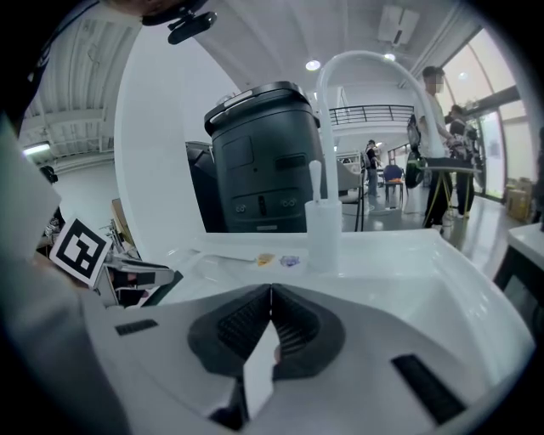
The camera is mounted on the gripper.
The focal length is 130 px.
The estimated distance from the surface at 341,128 to the surface at 171,245 is 615 centimeters.
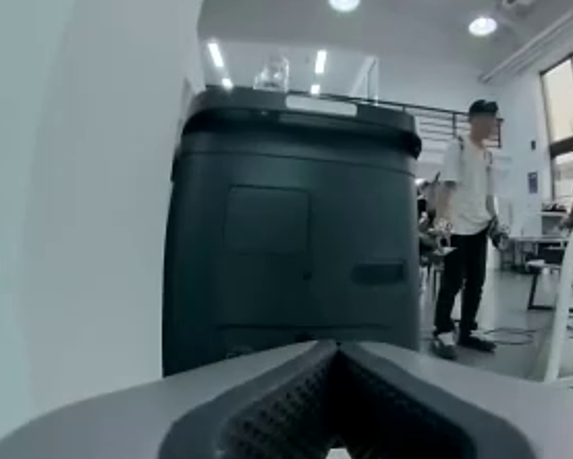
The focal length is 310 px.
The estimated distance from the surface at 108,34 to the surface at 299,129 is 39 centimeters.
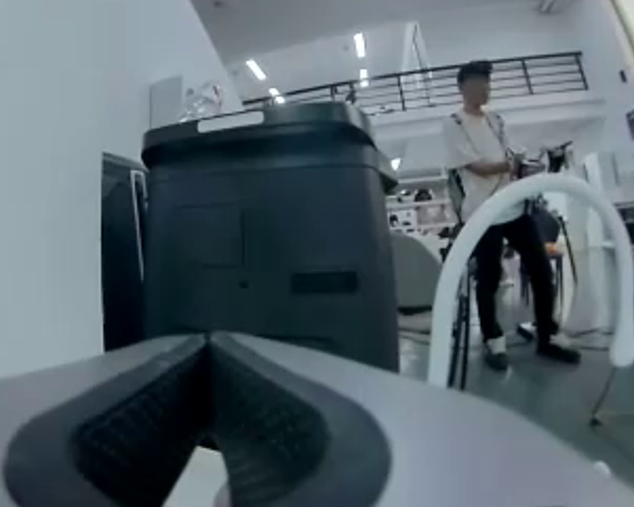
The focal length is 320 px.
The estimated distance from the surface at 222,17 to the surface at 78,268 is 649 centimeters.
